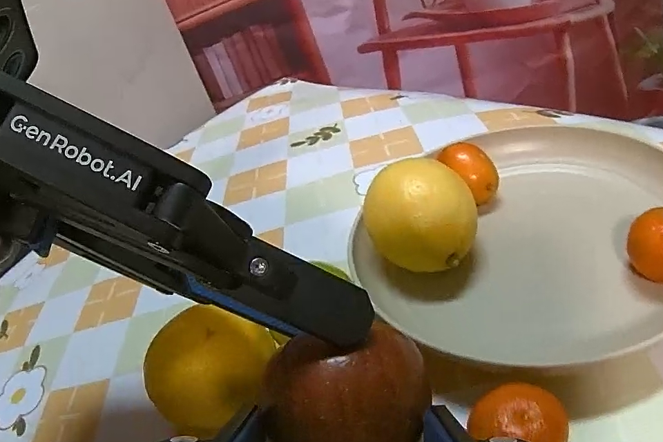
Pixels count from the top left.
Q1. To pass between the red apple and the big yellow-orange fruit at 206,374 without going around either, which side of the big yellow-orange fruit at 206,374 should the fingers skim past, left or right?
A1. right

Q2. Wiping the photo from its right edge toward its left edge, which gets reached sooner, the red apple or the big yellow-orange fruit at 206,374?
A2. the red apple

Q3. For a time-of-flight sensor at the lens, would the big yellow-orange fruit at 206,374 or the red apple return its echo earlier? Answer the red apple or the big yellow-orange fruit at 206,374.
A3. the red apple

